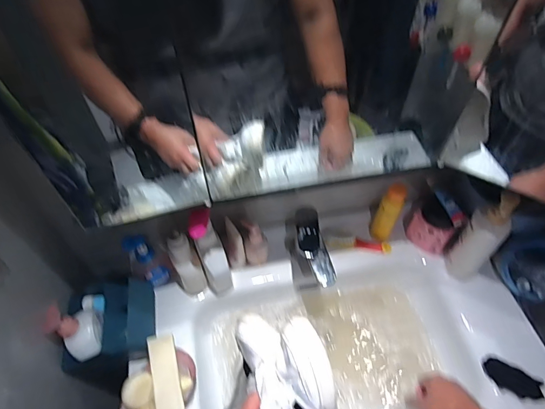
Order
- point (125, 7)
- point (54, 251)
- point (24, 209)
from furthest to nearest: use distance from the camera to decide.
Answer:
point (125, 7), point (54, 251), point (24, 209)

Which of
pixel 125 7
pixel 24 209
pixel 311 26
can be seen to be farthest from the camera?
pixel 311 26

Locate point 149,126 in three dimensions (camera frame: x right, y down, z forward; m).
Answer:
(-0.294, -0.185, 0.881)

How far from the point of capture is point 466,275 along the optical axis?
854 mm

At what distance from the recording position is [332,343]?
2.867 ft

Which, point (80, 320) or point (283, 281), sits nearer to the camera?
point (80, 320)

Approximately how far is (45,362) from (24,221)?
26.7 centimetres

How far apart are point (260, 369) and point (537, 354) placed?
0.550 metres

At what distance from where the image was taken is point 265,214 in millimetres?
877

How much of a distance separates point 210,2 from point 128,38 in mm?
209

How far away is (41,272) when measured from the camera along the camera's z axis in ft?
2.294

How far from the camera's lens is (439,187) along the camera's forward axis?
0.838 metres

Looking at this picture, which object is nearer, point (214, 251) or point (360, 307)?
point (214, 251)

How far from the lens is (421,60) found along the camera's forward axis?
1.130m

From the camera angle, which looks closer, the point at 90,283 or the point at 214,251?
the point at 214,251

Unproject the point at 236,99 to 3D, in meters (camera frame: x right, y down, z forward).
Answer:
(-0.096, -0.275, 0.984)

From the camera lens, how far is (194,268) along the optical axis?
0.791 metres

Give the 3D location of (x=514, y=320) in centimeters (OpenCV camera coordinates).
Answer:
(48.9, 23.5, 79.1)

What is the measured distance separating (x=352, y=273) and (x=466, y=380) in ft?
0.999

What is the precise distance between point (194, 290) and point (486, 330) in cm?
61.5

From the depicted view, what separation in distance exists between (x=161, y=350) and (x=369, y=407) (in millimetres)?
440

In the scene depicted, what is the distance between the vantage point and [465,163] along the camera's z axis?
1.145 m

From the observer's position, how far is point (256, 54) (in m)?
0.956
